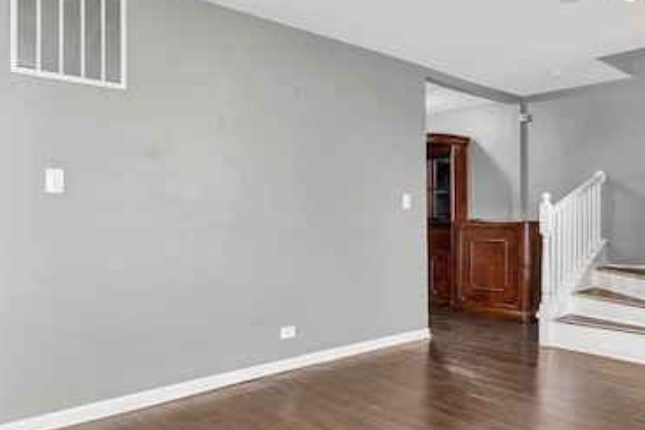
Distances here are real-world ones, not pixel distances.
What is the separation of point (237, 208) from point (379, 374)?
1.64m

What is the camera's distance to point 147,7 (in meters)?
3.33

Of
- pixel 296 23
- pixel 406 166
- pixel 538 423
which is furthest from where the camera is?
pixel 406 166

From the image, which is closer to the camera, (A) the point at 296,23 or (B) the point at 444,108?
(A) the point at 296,23

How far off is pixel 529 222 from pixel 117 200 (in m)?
4.36

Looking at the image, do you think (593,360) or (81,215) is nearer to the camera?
(81,215)

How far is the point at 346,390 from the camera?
356cm

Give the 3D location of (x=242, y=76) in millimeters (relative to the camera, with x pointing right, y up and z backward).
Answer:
(-564, 990, -3776)

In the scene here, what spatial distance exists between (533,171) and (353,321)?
11.0 ft

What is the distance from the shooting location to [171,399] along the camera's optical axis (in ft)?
11.2

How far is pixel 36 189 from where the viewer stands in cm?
295

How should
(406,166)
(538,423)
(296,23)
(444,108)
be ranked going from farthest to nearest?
(444,108)
(406,166)
(296,23)
(538,423)

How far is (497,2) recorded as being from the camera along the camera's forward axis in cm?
349

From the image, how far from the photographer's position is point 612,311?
4.62m

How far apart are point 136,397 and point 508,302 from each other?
4153mm

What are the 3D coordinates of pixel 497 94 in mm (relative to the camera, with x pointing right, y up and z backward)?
(2091, 1427, -6069)

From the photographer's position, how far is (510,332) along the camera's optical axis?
519cm

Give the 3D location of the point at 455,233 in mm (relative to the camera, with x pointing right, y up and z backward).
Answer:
(1661, -232, -6339)

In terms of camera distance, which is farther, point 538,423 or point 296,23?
point 296,23

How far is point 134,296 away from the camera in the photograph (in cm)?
328

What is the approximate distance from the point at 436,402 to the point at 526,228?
2974 mm

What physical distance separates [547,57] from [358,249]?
8.20 ft

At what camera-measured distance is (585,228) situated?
5.35 m
